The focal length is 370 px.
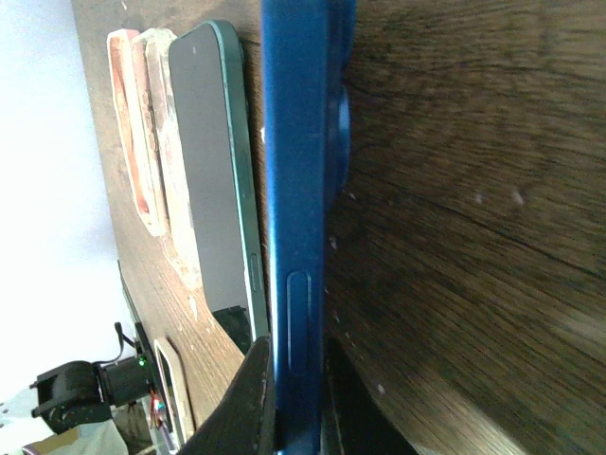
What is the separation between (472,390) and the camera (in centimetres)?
8.0

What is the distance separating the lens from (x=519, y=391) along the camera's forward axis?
7.1 cm

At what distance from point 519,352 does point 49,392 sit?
24.70 inches

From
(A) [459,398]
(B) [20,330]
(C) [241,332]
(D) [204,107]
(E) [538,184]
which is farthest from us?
(B) [20,330]

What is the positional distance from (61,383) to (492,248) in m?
0.62

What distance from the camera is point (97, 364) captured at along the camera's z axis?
1.880 feet

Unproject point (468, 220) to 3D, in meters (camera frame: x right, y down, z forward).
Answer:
(0.033, -0.001, 0.073)

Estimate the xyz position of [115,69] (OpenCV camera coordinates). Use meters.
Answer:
(-0.149, -0.127, 0.294)

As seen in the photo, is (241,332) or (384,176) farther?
(241,332)

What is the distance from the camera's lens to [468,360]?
80 millimetres

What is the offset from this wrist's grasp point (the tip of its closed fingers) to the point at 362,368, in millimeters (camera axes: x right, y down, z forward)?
(17, 9, 19)

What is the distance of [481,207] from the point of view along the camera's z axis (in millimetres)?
70

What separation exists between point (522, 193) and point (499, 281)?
0.057 ft

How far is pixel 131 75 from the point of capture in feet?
0.90

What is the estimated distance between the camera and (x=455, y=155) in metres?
0.07

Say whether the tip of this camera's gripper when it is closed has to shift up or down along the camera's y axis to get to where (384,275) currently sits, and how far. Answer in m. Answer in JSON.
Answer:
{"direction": "up", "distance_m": 0.022}

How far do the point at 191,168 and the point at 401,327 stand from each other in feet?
0.45

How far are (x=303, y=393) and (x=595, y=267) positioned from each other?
0.05 m

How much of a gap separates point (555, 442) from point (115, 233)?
770 millimetres

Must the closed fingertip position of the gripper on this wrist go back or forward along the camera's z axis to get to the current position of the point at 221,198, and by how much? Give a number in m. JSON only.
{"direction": "forward", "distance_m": 0.064}

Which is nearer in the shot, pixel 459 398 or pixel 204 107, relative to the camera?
pixel 459 398

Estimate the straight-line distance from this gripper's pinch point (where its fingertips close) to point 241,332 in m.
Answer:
0.09

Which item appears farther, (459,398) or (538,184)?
(459,398)

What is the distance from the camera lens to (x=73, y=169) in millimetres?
698

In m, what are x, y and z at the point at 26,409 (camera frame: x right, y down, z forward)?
(-0.369, 0.244, 0.490)

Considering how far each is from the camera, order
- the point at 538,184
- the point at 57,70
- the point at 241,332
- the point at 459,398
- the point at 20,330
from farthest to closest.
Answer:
the point at 20,330 → the point at 57,70 → the point at 241,332 → the point at 459,398 → the point at 538,184

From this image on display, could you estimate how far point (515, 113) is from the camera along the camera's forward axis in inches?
2.43
